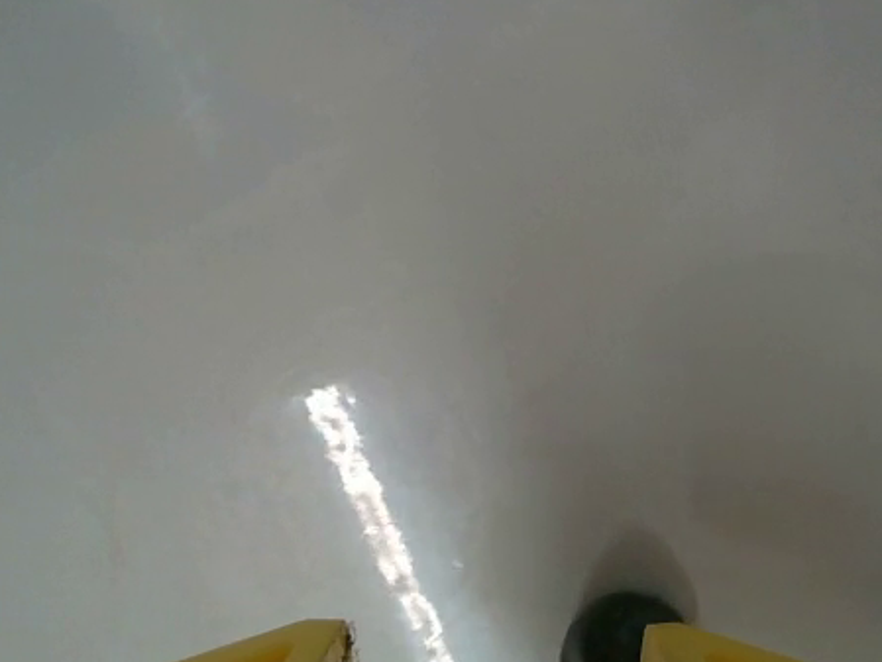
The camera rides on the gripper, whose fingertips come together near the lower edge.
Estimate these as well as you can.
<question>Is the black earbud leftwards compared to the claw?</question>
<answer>No.</answer>
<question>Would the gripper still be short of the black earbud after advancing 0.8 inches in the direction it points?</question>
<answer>No.</answer>
